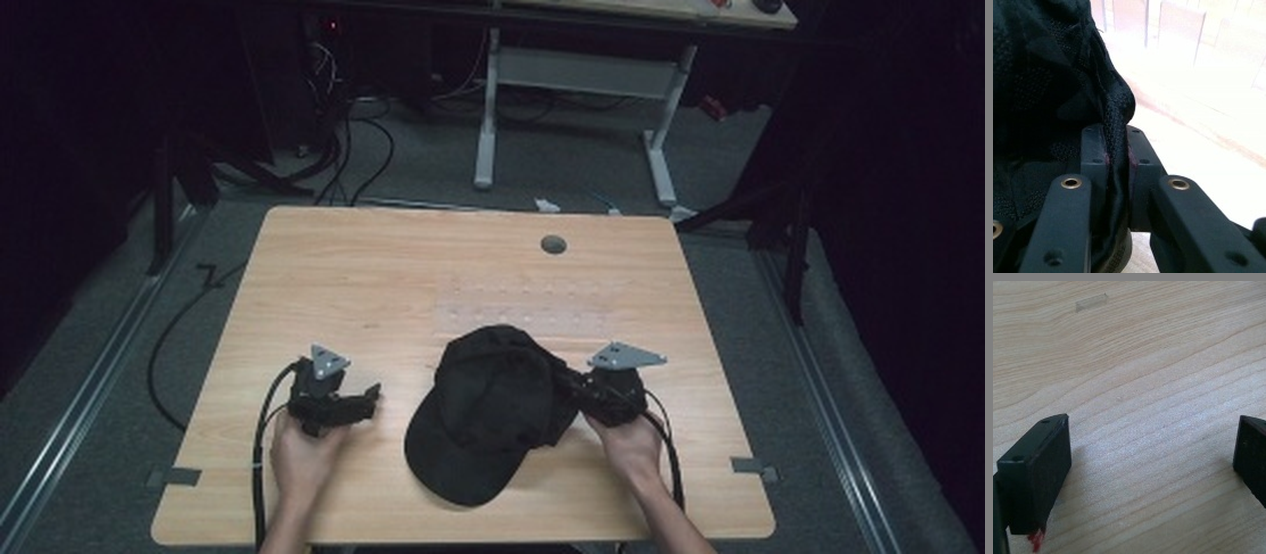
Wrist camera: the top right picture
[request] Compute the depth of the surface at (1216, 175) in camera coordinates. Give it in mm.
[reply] 170 millimeters from the camera.
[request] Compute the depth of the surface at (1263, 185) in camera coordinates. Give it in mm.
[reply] Roughly 168 millimeters from the viewpoint.
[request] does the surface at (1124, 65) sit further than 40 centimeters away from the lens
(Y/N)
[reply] N
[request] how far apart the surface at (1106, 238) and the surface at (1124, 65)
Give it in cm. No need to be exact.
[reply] Straight line: 18 centimeters.
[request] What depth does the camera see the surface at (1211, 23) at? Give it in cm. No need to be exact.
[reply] Its depth is about 18 centimeters.
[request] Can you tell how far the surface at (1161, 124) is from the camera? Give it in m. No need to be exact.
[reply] 0.19 meters.
